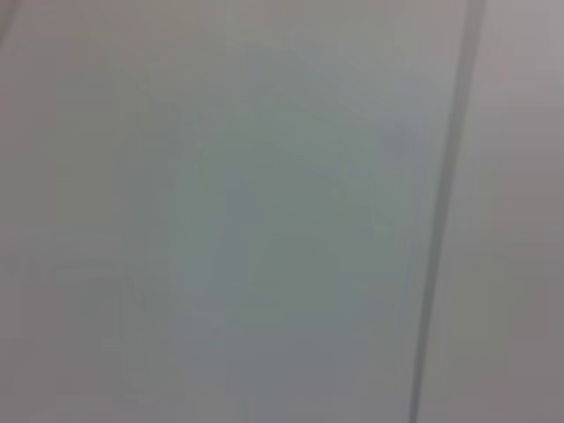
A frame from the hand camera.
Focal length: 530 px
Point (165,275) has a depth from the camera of 41.9 cm.
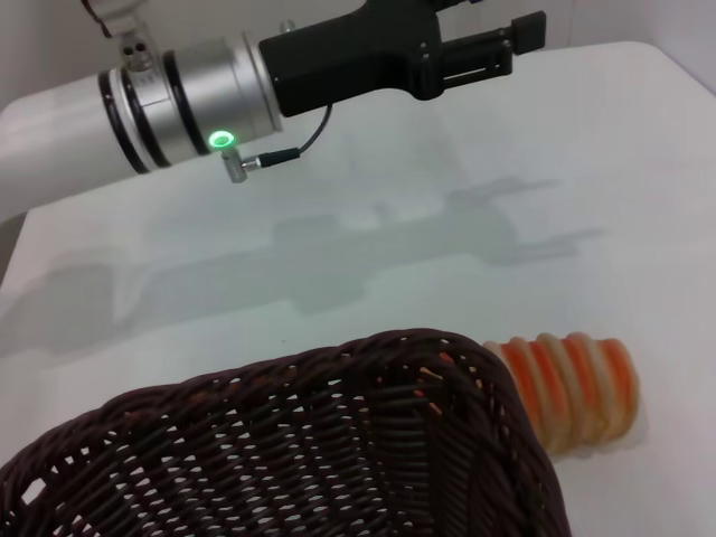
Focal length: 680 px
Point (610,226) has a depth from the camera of 48.7 cm.
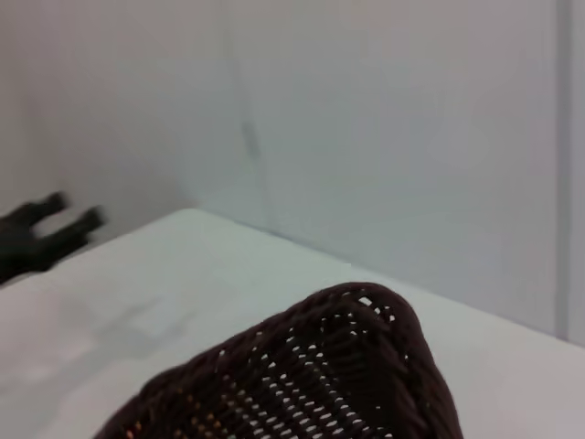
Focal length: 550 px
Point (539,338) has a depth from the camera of 51.5 cm.
